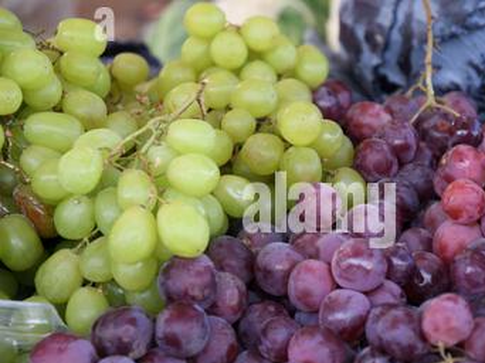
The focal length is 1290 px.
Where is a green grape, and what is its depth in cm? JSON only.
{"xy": [53, 131], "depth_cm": 52.6}
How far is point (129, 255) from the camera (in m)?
0.472
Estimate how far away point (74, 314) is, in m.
0.486
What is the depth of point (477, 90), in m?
0.678
